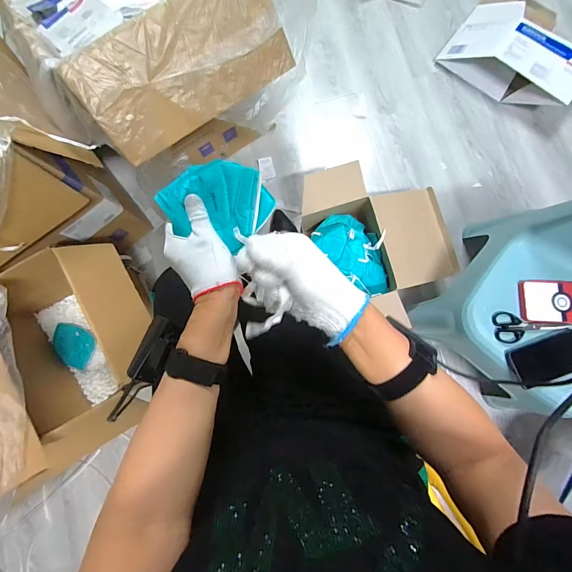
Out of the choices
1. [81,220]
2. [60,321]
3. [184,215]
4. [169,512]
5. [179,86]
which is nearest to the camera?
[169,512]

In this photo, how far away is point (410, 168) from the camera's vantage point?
107.6 centimetres

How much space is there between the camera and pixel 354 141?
1.119 m

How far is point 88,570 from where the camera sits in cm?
26.3

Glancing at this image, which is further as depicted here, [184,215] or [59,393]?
[59,393]

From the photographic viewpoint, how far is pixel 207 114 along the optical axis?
0.651 metres

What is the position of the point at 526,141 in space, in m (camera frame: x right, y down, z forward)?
(0.812, -0.490, 1.078)

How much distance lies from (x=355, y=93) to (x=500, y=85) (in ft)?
1.551

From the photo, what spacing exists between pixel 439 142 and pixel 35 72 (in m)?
1.086

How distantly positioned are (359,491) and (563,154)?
4.154 feet

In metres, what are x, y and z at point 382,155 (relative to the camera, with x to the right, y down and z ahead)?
(0.334, -0.453, 1.104)

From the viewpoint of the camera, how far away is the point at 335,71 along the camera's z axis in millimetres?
1104

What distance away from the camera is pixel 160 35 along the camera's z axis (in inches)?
21.33

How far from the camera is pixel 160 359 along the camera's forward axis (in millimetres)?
344

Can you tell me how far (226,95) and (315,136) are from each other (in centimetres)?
55.3

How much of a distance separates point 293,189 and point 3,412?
3.026 feet

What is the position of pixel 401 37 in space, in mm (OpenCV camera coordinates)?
(422, -906, 1139)

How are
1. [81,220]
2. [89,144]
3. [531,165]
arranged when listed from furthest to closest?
[531,165] > [81,220] > [89,144]

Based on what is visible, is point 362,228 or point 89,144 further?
point 362,228

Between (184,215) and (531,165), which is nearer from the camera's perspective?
(184,215)

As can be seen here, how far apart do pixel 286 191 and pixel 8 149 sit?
733 mm

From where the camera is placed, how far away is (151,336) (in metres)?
0.358

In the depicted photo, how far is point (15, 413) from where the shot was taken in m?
0.597
